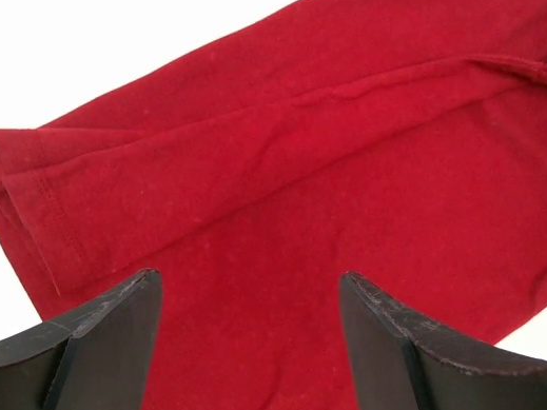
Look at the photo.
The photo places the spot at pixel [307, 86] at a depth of 30.3 cm.
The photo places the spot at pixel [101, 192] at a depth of 26.8 cm.
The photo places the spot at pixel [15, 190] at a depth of 25.5 cm.
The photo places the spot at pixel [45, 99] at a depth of 28.2 cm.
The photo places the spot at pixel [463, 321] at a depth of 31.8 cm.
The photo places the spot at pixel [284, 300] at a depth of 29.9 cm.
